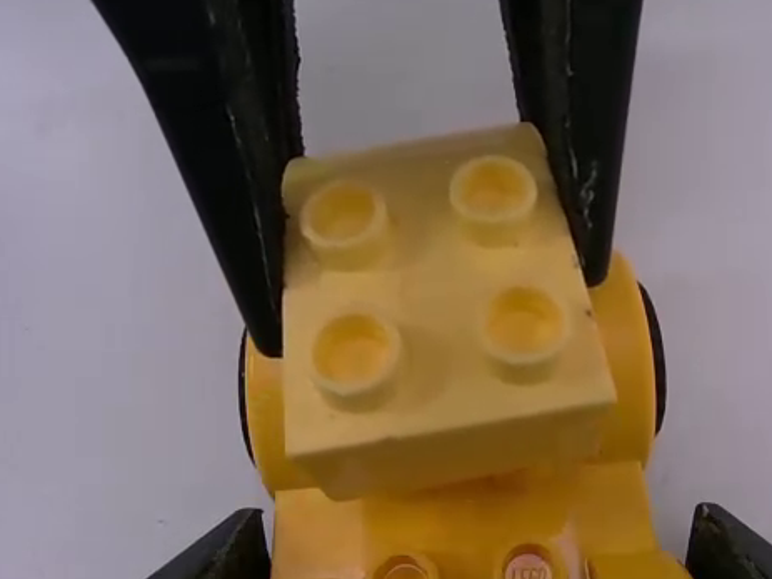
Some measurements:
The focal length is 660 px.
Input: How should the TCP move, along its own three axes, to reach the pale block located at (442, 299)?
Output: left 0.5 centimetres, up 4.1 centimetres and back 0.3 centimetres
